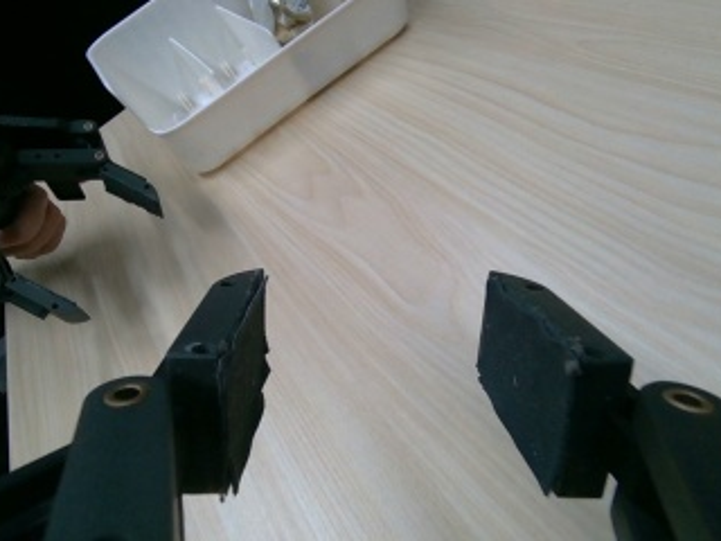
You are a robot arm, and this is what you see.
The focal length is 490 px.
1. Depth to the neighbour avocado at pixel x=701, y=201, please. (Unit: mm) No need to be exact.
Neighbour avocado not found
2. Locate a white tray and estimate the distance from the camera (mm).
x=300, y=68, 357 millimeters
